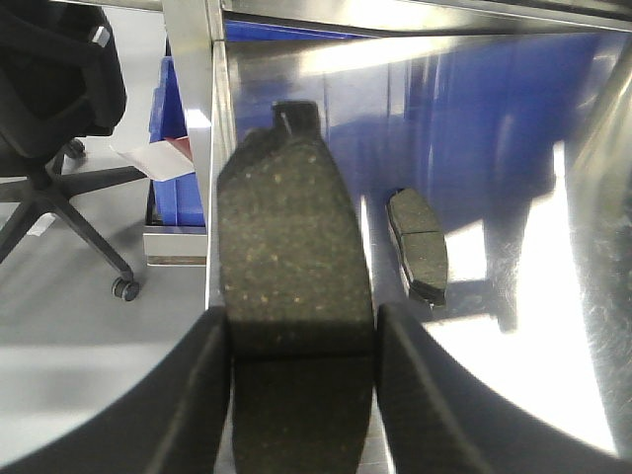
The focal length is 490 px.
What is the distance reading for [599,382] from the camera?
309mm

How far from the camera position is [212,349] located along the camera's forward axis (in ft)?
0.320

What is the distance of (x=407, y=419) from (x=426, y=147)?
1.318 ft

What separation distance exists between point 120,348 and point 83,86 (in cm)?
65.4

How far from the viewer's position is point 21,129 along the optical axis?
951 mm

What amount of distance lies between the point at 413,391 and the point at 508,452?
0.027 m

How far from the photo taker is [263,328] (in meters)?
0.107

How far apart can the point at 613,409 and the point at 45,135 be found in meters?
1.063

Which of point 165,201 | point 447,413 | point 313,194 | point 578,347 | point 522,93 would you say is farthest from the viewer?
point 165,201

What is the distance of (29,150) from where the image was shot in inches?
38.83

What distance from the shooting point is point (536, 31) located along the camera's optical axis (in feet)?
2.052

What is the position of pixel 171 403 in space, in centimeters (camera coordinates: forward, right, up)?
(7.7, -2.1, -2.9)

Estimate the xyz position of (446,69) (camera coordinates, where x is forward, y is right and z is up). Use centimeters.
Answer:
(56.4, 16.6, 17.1)

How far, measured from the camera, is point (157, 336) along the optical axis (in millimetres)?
1290

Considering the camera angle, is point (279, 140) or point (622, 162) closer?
point (279, 140)

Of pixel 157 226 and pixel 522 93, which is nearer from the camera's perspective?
pixel 522 93

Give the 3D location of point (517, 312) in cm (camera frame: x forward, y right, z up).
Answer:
(34.0, 14.9, -6.6)

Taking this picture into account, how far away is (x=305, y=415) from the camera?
114 mm

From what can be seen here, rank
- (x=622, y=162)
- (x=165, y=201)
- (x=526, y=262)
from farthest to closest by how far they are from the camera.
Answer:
(x=165, y=201) > (x=622, y=162) > (x=526, y=262)

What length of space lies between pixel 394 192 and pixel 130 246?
3.971 ft

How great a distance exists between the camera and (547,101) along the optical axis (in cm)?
51.2

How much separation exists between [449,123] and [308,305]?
0.428m

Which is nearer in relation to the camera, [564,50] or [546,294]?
[546,294]
